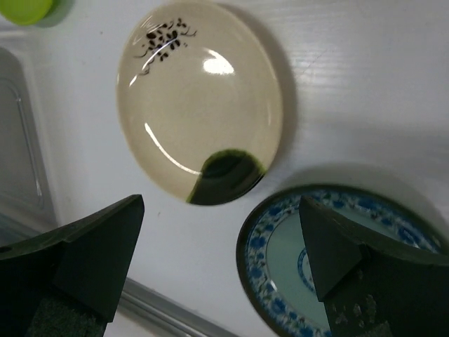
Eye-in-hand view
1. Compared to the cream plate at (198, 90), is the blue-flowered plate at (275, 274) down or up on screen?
down
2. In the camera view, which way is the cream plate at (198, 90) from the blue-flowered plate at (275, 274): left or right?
left
